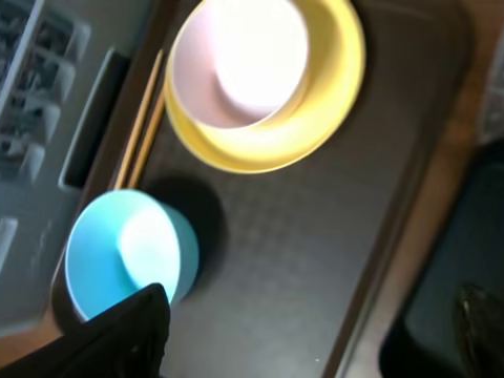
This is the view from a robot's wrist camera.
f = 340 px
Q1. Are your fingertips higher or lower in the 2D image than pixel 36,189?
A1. The fingertips are lower in the 2D image.

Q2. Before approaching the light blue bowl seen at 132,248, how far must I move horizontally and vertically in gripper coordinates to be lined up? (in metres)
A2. The in-plane displacement from the gripper axis to the light blue bowl seen at 132,248 amounts to 0.168 metres left and 0.121 metres down.

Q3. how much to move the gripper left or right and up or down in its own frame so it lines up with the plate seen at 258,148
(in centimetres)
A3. The sideways and vertical offset from the gripper's axis to the plate seen at 258,148 is 4.1 centimetres left and 2.4 centimetres down.

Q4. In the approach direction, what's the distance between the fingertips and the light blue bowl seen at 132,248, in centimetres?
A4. The light blue bowl seen at 132,248: 20.4 centimetres.

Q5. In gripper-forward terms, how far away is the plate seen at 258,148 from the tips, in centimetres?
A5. Approx. 22.0 centimetres.

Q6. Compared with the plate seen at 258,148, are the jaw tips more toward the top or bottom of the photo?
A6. The jaw tips are closer to the bottom edge than the plate seen at 258,148.

